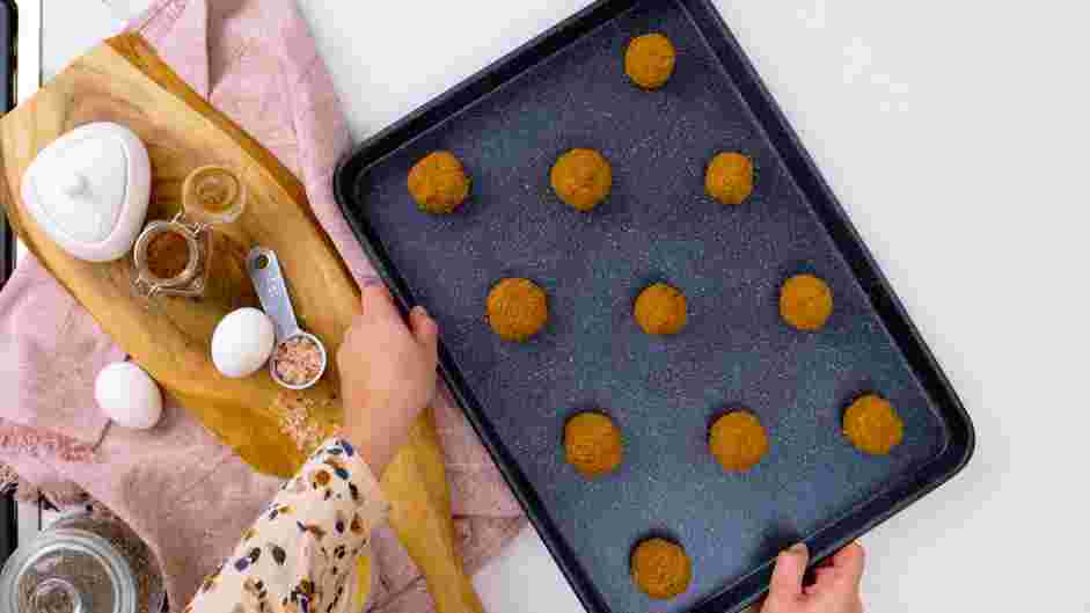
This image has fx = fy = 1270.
- Give an estimate of the distance between the cookie dough ball @ (593, 444) and the ceramic jar lid @ (90, 190). Measure in centimeters.
- 40.5 centimetres.
- Can you estimate how wide the ceramic jar lid actually is? Measure in centimeters.
- 9.8 centimetres.
- need width of the white egg @ (242, 343)
Measure in centimeters.
- 4.5 centimetres.
- Sanity check: how long is the metal measuring spoon really? Measure in centimeters.
- 11.3 centimetres.
